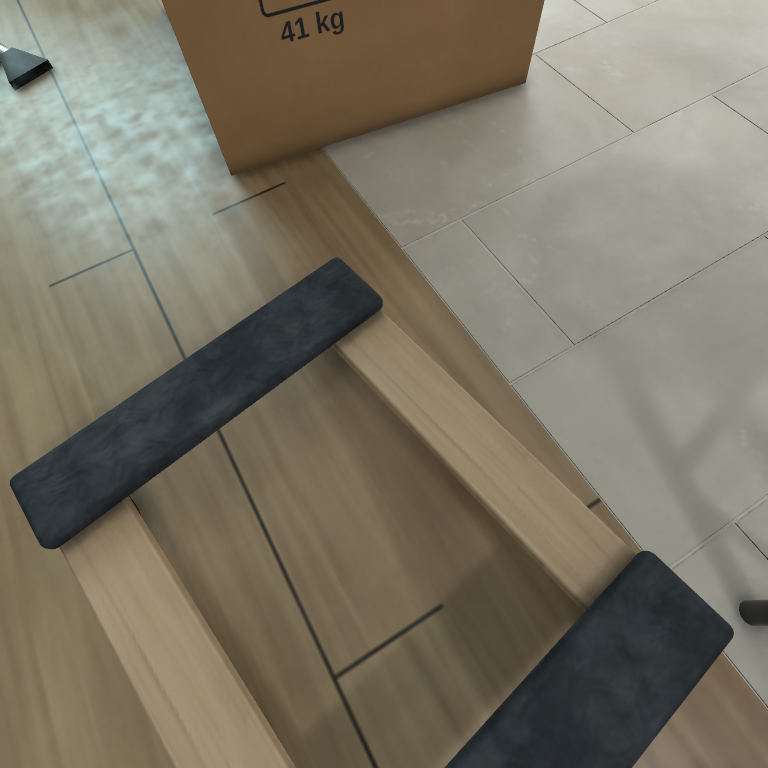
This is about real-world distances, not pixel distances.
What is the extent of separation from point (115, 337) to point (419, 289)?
1.632 ft

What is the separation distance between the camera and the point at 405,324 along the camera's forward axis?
759 millimetres

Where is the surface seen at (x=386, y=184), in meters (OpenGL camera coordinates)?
(0.005, 0.372, -0.892)

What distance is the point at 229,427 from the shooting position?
69.5 cm

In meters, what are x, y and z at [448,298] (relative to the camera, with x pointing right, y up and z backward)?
(0.105, 0.139, -0.777)

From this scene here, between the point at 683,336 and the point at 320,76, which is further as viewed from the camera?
the point at 320,76

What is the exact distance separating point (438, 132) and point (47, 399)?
0.84m

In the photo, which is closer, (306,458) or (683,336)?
(306,458)

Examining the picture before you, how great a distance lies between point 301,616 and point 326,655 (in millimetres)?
53

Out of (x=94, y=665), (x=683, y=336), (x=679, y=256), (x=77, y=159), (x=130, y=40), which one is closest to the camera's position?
(x=94, y=665)

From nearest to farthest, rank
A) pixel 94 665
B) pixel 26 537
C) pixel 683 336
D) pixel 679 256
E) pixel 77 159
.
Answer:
pixel 94 665 < pixel 26 537 < pixel 683 336 < pixel 679 256 < pixel 77 159

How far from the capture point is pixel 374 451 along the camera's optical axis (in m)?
0.67

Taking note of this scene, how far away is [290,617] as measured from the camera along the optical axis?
0.58m

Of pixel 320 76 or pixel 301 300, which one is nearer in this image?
pixel 301 300

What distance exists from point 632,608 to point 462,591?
0.20m

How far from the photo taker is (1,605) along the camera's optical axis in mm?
603

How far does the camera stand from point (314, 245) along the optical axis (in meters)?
0.83

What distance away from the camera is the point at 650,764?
510 mm

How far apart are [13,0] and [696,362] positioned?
177.4cm

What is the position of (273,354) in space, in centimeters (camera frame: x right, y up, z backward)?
(-13.4, 3.6, -58.1)

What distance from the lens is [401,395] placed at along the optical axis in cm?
57.8

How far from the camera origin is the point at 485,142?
0.93 metres

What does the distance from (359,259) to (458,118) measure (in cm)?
40.2
